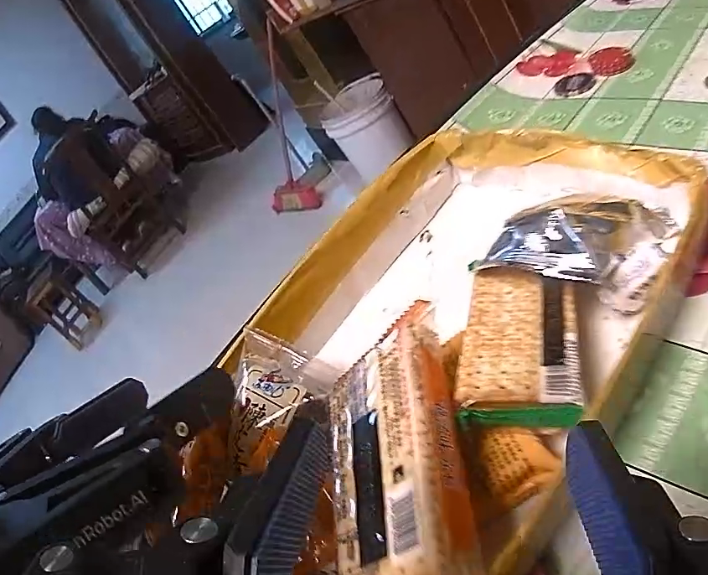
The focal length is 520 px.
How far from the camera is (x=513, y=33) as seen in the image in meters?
1.326

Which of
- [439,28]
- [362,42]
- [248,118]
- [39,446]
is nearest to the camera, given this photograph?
[39,446]

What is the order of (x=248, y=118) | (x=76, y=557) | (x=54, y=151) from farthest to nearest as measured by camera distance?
(x=248, y=118), (x=54, y=151), (x=76, y=557)

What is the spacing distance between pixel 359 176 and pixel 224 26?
3.277 m

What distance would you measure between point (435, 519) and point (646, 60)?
15.32 inches

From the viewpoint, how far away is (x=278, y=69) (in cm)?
219.7

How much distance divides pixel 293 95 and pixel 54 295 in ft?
7.077

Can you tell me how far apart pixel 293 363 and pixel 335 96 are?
2.016 metres

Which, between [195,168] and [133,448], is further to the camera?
[195,168]

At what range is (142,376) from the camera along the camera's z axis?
7.186ft

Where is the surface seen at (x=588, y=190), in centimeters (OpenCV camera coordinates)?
(12.8, -5.5, 26.1)

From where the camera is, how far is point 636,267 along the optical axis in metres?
0.185

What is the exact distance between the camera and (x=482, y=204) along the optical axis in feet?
1.044

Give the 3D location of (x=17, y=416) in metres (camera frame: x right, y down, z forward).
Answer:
(-2.374, 0.847, 2.942)

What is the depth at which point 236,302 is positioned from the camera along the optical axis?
212.6 centimetres

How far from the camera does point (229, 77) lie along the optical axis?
361.8cm

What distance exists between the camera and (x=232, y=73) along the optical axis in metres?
3.781

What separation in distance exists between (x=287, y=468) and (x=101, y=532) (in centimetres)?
6.7

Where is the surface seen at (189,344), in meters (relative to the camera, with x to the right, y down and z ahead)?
(-0.704, 0.238, 2.114)

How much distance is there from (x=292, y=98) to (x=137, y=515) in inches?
98.05

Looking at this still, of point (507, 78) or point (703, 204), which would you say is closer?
point (703, 204)

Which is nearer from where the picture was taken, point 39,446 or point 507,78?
point 39,446

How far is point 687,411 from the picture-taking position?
164 millimetres
